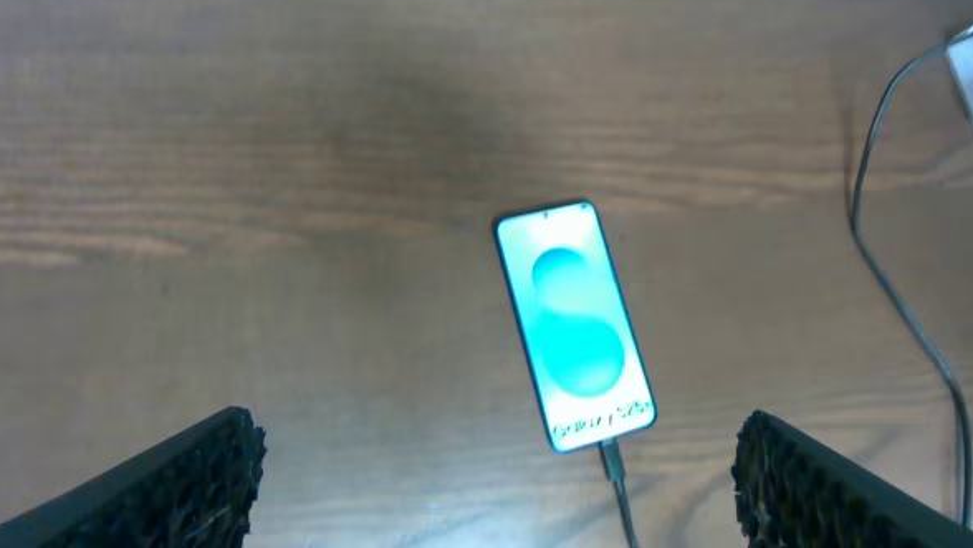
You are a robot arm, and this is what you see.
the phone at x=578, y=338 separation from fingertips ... 26.9 centimeters
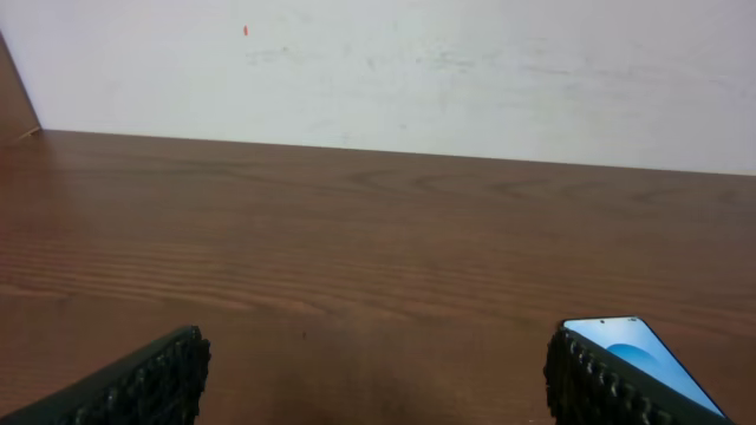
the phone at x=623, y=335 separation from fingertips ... 29.4 centimeters
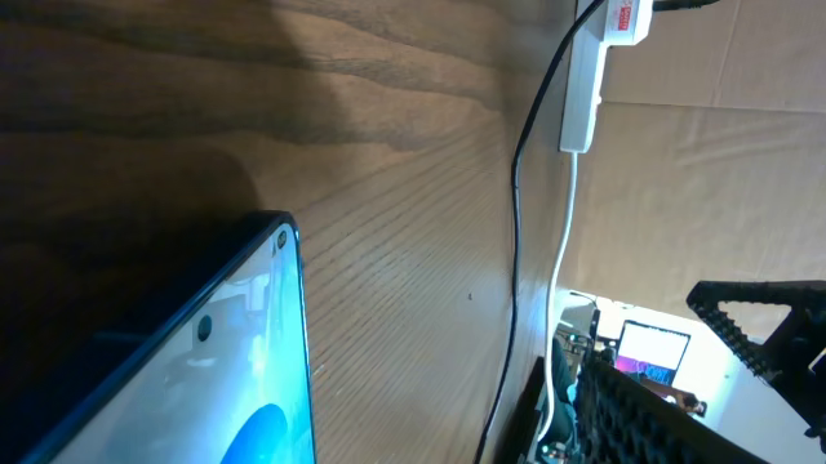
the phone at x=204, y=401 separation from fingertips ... 4.5 centimeters
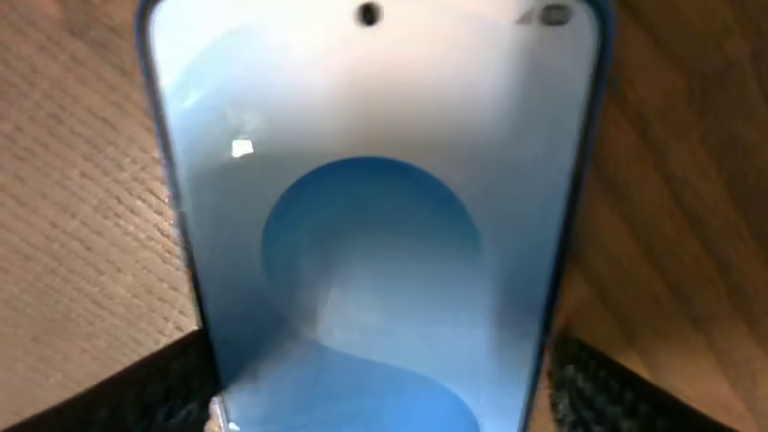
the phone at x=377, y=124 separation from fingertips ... 5.5 centimeters
